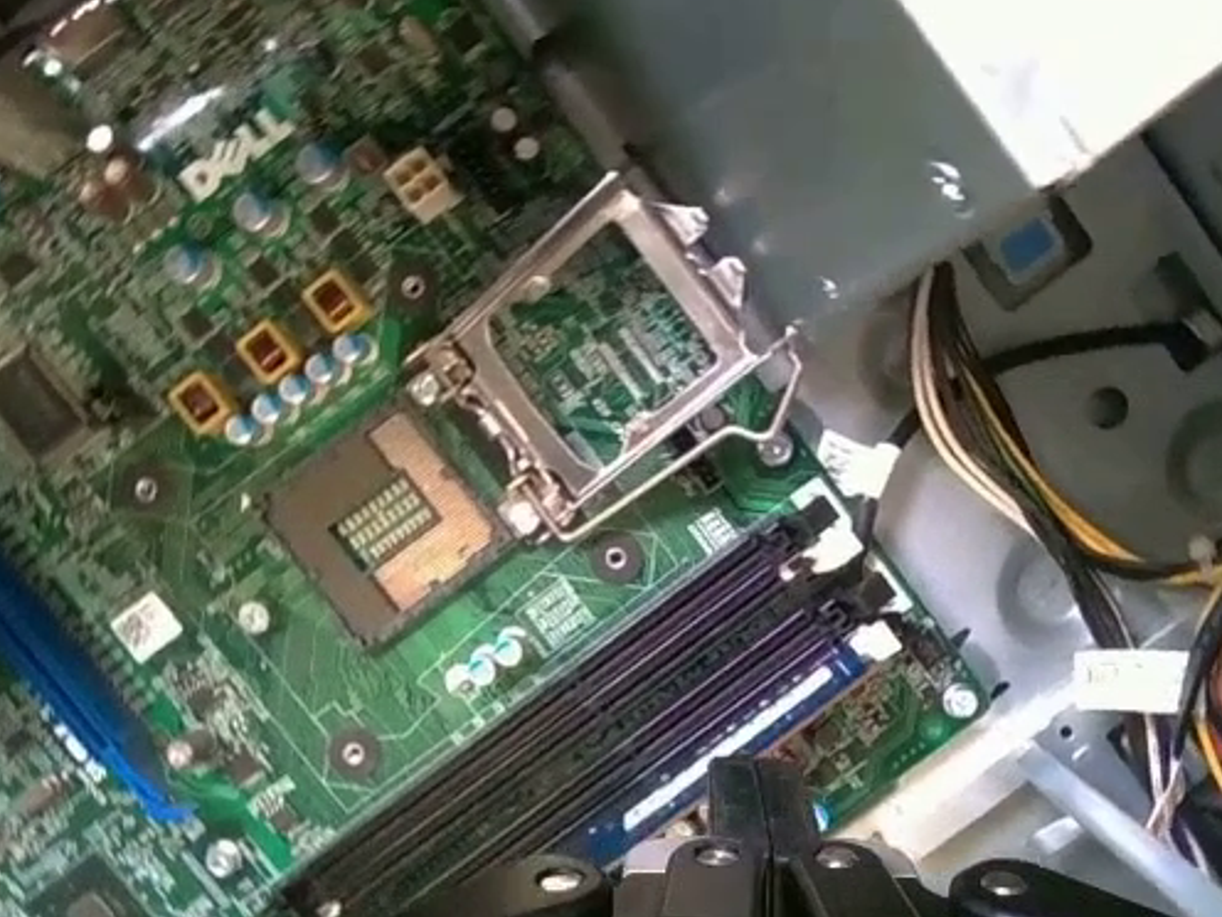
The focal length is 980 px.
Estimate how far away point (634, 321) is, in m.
0.216
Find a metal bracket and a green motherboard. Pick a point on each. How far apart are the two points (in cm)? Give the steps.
Metal bracket: at (464, 370), depth ≈ 21.4 cm
Green motherboard: at (97, 353), depth ≈ 21.4 cm
Gap in the image plane ≈ 8.2 cm
Depth gap = 21.4 - 21.4 = 0.0 cm
Distance = √(gap in the image plane² + depth gap²) = √(8.2² + 0.0²) = 8.2 cm
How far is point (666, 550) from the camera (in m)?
0.221
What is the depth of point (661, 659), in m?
0.216
